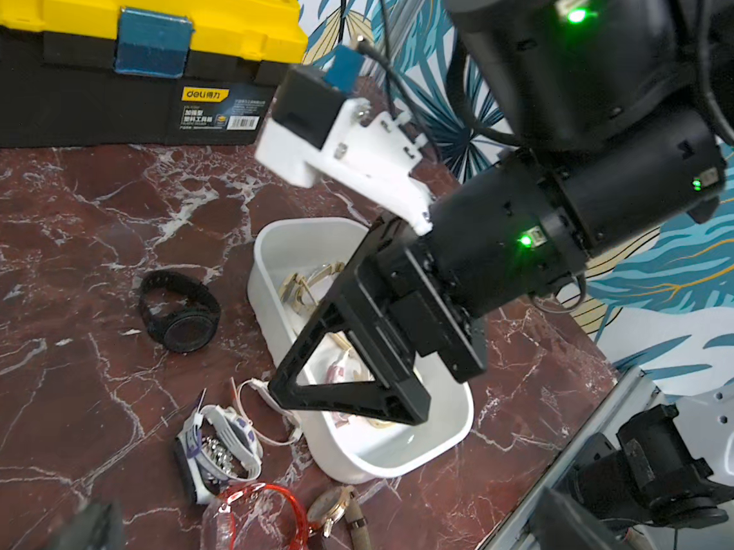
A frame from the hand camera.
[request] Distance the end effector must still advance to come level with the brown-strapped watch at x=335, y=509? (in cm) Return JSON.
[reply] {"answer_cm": 15.1}
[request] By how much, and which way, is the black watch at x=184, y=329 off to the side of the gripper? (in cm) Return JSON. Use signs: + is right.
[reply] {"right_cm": -12.0}
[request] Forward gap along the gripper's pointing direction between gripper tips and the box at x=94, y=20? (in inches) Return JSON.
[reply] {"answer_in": 13.7}
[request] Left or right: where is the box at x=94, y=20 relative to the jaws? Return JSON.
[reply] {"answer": "left"}
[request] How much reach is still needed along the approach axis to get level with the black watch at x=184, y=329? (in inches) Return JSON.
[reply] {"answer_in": 9.5}
